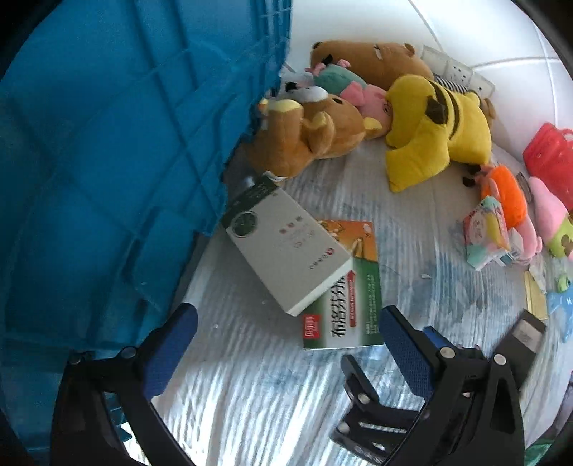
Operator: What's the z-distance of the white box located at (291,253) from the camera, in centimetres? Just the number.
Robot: 20.7
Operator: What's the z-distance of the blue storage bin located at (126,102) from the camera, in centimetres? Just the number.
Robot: 5.9
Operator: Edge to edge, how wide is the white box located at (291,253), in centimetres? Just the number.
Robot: 7.7
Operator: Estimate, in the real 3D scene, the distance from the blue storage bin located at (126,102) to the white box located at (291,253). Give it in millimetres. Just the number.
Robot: 178
